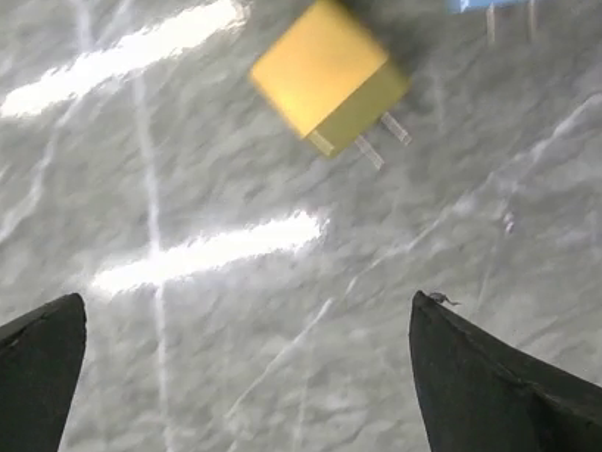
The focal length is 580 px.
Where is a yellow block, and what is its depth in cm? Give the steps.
Position in the image: (327, 75)
Edges: (286, 33), (372, 124)
Size in the image = √((372 − 286)² + (124 − 33)²) = 125 px
True size ≈ 4.4 cm
Distance = focal length × true size ÷ size in the image = 580 × 4.4 ÷ 125 = 20.4 cm
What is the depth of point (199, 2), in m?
0.227
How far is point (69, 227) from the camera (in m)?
0.280
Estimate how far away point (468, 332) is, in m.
0.115
